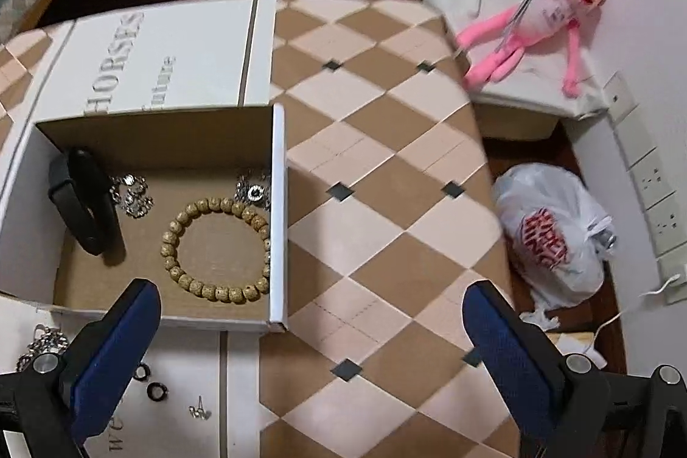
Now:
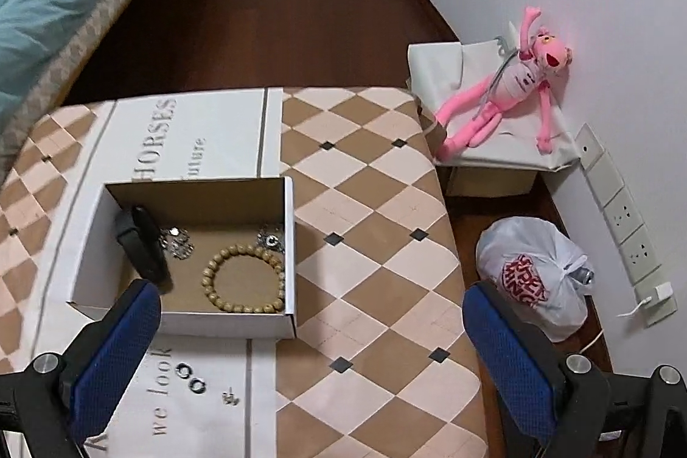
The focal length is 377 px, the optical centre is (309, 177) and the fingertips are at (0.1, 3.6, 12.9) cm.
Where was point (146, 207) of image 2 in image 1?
[91, 150]
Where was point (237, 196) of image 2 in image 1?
[211, 131]
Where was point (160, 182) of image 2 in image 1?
[114, 115]
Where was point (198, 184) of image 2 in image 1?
[161, 115]
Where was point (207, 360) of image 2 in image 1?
[169, 358]
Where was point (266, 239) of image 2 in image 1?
[248, 191]
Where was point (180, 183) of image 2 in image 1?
[138, 115]
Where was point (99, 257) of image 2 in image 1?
[31, 218]
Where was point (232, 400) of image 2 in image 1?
[201, 413]
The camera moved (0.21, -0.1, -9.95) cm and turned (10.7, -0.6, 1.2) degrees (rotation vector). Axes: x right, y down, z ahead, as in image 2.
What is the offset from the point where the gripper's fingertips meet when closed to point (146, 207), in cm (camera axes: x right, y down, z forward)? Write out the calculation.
Same point in image 1: (91, 150)
Lens distortion: too large to triangulate
Depth ~ 34.0 cm
Right of the camera ~ -15.9 cm
Down from the camera ~ 2.9 cm
From the fingertips = (right, down, depth) - fingertips = (-15.9, 2.9, 34.0) - (0.1, 3.6, 12.9) = (-16.0, -0.7, 21.1) cm
Between the fingers? no
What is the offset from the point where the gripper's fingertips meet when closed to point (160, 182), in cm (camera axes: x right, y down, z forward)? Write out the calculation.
Same point in image 1: (114, 115)
Lens distortion: too large to triangulate
Depth ~ 31.4 cm
Right of the camera ~ -13.2 cm
Down from the camera ~ 0.5 cm
From the fingertips = (right, down, depth) - fingertips = (-13.2, 0.5, 31.4) - (0.1, 3.6, 12.9) = (-13.3, -3.1, 18.5) cm
Between the fingers? no
